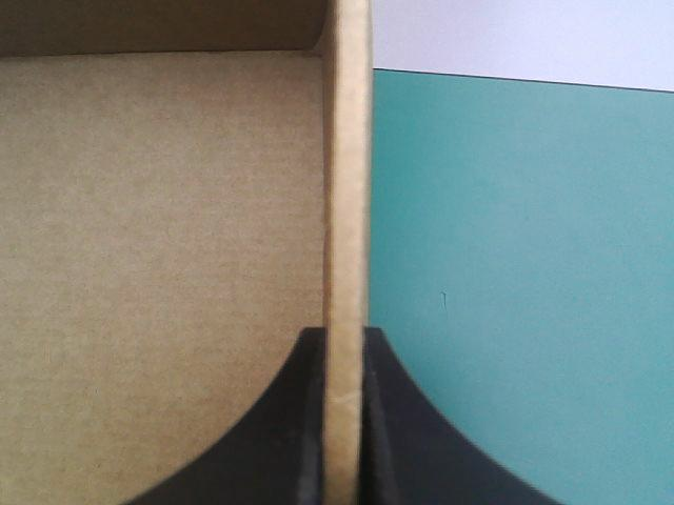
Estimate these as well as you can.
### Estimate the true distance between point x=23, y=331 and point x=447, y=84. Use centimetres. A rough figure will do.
41

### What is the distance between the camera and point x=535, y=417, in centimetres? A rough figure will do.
34

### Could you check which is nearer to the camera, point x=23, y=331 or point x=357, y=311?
point x=357, y=311

